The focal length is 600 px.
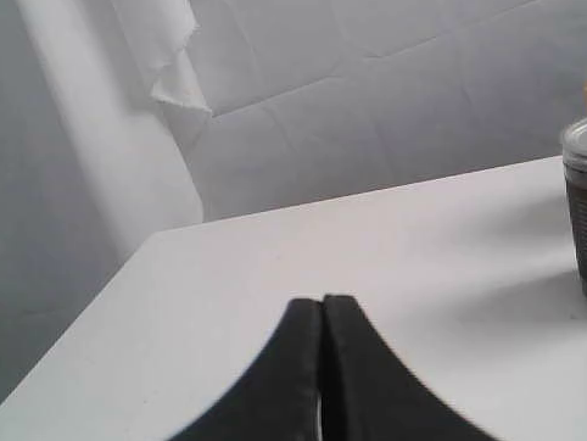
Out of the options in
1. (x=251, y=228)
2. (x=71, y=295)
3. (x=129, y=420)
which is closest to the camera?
(x=129, y=420)

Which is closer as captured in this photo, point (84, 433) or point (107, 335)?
point (84, 433)

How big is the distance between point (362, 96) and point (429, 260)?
334mm

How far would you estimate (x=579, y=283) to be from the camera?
42.8 cm

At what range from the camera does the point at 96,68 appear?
739 mm

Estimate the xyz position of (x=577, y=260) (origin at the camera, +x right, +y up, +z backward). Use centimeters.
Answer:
(19.7, -2.7, -41.2)

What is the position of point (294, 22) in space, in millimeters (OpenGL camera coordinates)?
(1, 246, -740)

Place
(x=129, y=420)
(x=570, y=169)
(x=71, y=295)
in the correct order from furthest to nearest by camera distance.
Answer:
(x=71, y=295)
(x=129, y=420)
(x=570, y=169)

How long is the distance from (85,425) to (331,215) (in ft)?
1.04

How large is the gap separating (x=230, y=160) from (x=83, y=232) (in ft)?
0.75

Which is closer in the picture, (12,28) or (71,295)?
(12,28)

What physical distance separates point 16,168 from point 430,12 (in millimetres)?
578

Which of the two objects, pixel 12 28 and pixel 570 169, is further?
pixel 12 28

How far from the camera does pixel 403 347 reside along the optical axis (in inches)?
16.81

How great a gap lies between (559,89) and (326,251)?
15.68 inches

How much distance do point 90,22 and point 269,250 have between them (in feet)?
1.16

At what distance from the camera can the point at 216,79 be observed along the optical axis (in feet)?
2.59

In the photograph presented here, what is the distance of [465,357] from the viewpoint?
0.40 metres

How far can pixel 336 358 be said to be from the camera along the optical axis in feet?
0.31

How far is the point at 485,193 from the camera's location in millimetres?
584

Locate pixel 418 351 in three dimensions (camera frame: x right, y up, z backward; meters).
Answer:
(0.088, -0.092, -0.421)

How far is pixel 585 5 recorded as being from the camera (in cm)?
69.3

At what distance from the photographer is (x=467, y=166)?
81.7 centimetres
